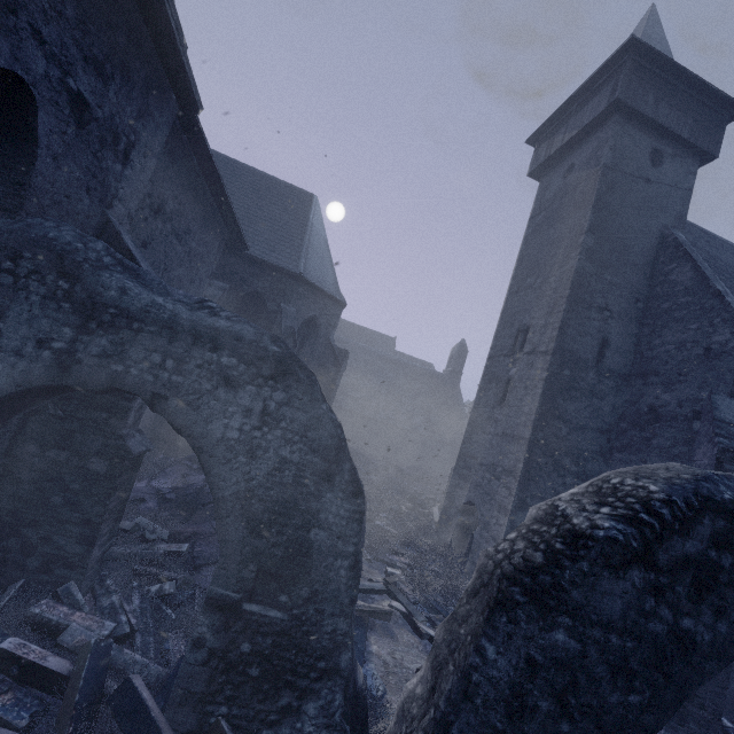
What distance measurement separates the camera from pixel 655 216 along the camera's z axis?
1045cm

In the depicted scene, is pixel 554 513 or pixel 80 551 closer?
pixel 554 513

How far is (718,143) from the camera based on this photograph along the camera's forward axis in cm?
1088

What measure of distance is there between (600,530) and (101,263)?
16.9 feet

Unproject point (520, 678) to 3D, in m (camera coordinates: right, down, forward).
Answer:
(1.09, 2.22, 2.61)

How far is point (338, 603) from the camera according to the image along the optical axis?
139 inches

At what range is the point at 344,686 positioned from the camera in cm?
362

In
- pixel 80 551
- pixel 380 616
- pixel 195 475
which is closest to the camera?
pixel 80 551

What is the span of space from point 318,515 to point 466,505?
8738mm

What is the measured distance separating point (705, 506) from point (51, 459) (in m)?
6.91

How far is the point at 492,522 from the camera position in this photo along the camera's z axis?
951cm

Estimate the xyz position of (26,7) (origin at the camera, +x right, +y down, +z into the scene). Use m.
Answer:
(-2.82, -2.98, 3.04)

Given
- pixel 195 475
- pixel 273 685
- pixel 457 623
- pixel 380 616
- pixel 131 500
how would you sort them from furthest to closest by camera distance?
pixel 195 475 > pixel 131 500 > pixel 380 616 > pixel 273 685 > pixel 457 623

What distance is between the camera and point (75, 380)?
11.3 feet

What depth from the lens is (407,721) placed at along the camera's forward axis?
9.89 feet

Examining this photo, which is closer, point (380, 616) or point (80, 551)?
point (80, 551)

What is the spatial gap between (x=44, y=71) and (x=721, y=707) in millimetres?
11805

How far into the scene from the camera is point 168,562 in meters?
5.88

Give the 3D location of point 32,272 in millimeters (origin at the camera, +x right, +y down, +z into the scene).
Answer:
(-3176, -899, 3486)

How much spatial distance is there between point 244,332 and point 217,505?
5.57 feet

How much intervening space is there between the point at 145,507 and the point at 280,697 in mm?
5201

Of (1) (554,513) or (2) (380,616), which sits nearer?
(1) (554,513)

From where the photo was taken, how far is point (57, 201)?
4.04 metres
